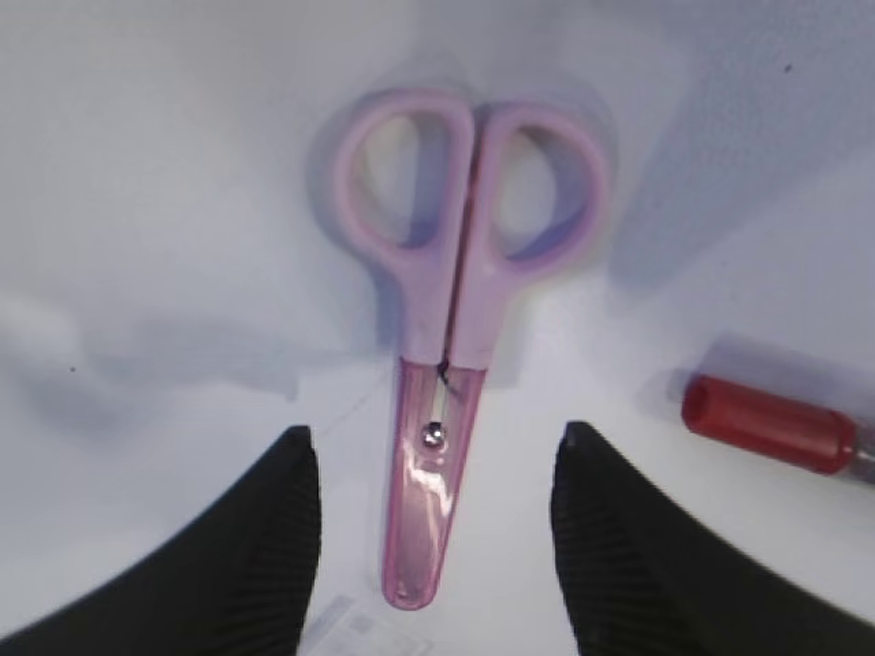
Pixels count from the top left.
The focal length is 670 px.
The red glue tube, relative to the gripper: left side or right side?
Easy: right.

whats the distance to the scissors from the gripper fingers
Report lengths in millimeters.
Around 33 mm, I'd say.

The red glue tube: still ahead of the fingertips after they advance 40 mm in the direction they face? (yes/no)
no

